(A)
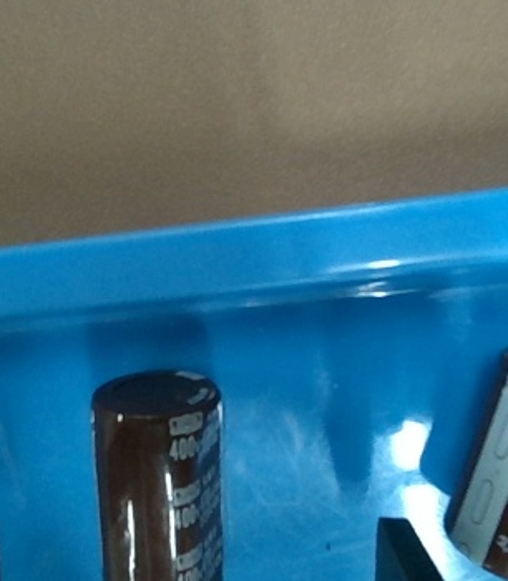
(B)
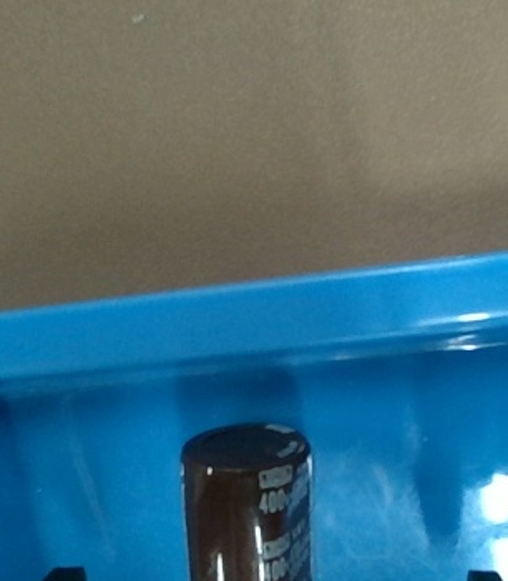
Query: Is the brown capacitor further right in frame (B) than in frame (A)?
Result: yes
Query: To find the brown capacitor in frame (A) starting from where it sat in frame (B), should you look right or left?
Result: left
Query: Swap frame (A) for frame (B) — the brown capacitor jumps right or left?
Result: right
